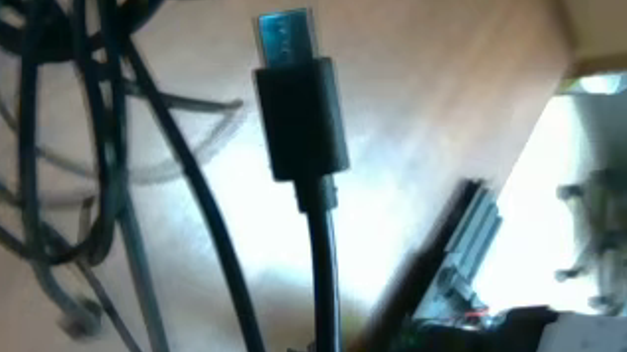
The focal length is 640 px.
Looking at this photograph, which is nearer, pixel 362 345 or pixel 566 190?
pixel 362 345

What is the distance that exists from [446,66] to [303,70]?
57.6 cm

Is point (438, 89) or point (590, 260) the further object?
point (590, 260)

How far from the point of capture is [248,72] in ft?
1.527

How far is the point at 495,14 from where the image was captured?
71.5cm

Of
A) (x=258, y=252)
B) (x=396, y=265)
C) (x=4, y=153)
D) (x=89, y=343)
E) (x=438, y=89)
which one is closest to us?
(x=4, y=153)

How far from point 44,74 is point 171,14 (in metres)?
0.095

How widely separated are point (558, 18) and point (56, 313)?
713 mm

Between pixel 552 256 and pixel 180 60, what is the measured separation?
7.606 feet

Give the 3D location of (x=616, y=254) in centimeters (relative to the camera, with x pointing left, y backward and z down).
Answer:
(-126.2, -262.5, 32.6)

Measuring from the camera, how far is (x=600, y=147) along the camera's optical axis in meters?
2.468

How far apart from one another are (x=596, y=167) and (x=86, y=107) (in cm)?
247.4

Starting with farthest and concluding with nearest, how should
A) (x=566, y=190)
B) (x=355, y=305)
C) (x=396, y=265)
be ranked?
(x=566, y=190) → (x=396, y=265) → (x=355, y=305)

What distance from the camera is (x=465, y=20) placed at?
67.1cm

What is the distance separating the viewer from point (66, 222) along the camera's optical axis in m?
0.371

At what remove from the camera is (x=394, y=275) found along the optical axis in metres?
0.577

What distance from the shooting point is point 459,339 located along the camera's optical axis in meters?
0.507

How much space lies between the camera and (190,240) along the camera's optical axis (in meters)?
0.429

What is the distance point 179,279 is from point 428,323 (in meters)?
0.228

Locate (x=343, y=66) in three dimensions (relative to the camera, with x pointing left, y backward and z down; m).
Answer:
(-0.025, -0.536, -0.092)

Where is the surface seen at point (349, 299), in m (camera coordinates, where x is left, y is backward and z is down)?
(-0.030, -0.536, 0.103)

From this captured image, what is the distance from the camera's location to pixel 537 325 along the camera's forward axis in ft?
1.503

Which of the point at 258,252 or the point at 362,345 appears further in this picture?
the point at 362,345
